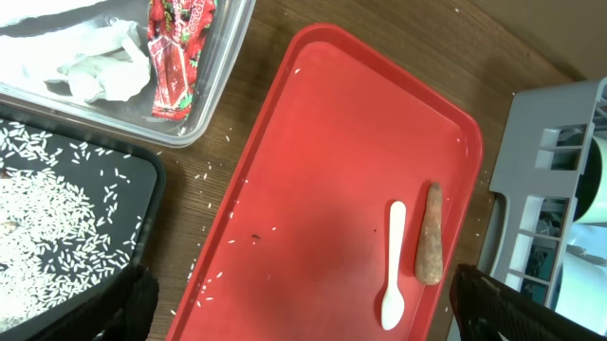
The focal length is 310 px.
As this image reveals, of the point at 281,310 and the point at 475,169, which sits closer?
the point at 281,310

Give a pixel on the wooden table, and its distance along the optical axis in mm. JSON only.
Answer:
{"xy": [204, 204], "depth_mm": 300}

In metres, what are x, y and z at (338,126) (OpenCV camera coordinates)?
(0.039, -0.051, 0.350)

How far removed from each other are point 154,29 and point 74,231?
184 millimetres

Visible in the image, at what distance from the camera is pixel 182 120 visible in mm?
283

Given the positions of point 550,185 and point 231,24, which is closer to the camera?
point 231,24

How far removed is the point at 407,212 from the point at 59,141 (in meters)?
0.368

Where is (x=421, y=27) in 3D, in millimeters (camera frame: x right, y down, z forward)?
(153, -187, 396)

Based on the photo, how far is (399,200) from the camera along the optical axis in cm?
38.2

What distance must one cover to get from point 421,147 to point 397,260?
0.477 feet

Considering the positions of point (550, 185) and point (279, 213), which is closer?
point (279, 213)

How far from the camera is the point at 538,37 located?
46.0cm

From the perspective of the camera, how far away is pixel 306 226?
0.337 m

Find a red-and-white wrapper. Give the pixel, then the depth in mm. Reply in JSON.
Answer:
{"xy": [175, 52], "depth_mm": 272}

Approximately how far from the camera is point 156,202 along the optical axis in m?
0.280

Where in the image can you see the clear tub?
(204,104)

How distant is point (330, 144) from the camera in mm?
347

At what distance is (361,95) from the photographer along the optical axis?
0.360m

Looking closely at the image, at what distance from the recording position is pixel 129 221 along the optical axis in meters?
0.273

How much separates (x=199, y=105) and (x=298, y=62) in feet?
0.379
